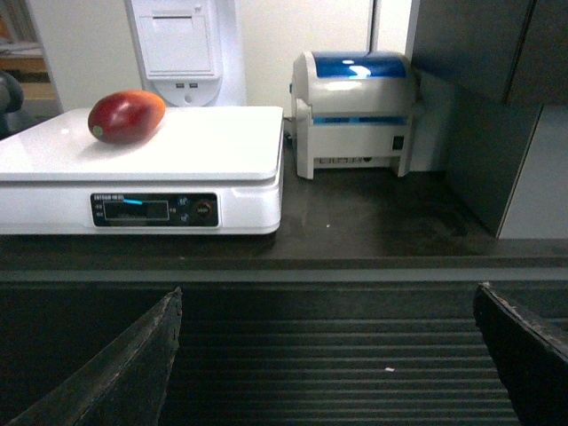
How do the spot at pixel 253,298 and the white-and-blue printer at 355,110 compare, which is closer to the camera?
The spot at pixel 253,298 is closer.
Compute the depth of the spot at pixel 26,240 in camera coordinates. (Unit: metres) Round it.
I'd estimate 0.39 metres.
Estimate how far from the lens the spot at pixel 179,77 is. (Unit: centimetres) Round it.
That's 60 centimetres.
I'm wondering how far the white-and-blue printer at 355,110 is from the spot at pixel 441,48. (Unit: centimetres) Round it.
It comes to 13 centimetres.
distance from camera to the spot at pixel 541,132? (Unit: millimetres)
325 millimetres.
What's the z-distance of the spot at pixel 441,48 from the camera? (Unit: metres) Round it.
0.40 metres, roughly.
